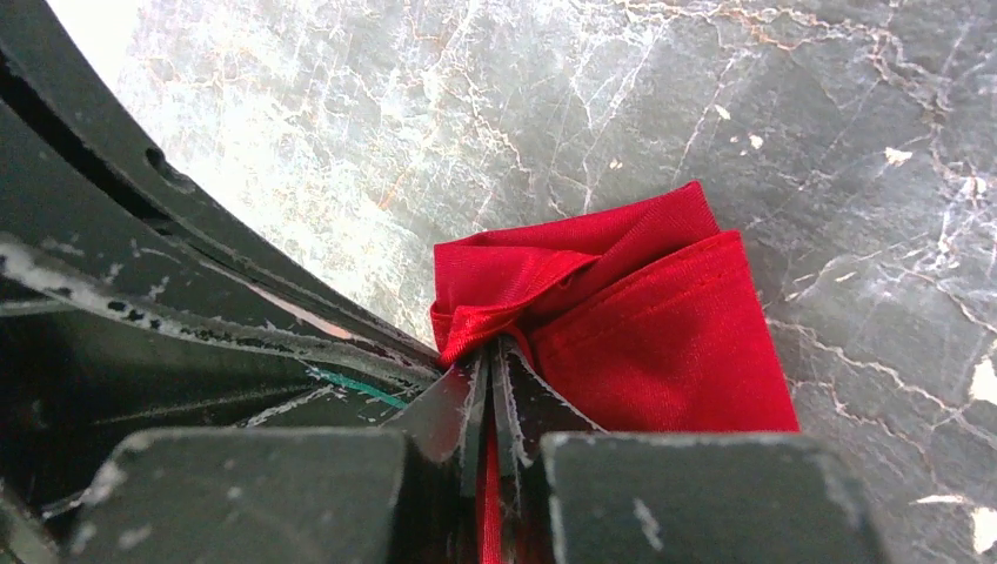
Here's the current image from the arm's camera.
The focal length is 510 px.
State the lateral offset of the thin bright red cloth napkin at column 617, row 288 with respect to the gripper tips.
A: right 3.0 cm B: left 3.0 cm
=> A
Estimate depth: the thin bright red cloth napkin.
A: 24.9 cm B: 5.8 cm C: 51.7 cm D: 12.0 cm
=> D
